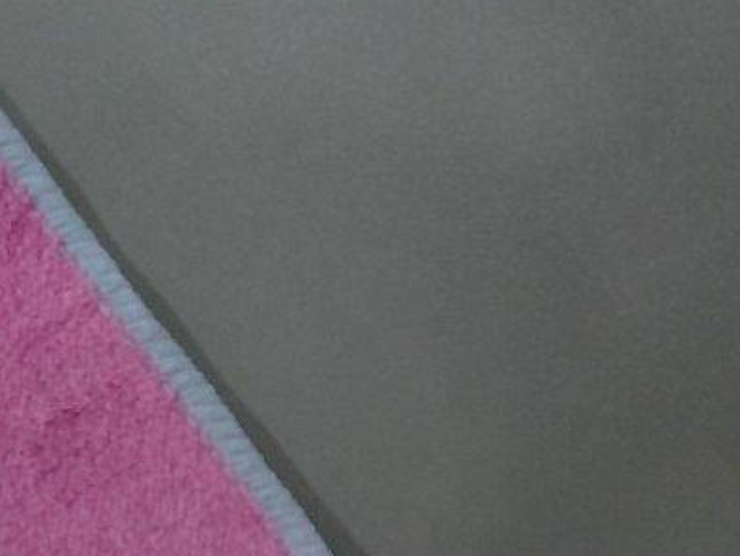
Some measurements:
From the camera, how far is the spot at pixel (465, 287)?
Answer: Approximately 16.2cm
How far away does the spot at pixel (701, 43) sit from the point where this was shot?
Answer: Approximately 15.7cm
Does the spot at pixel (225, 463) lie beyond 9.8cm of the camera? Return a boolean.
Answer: True
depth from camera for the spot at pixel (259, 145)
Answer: Approximately 16.8cm
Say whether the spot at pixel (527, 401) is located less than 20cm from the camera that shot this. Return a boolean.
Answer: True
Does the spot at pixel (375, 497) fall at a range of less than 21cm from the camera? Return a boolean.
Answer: True
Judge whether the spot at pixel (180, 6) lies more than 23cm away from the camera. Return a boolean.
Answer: False
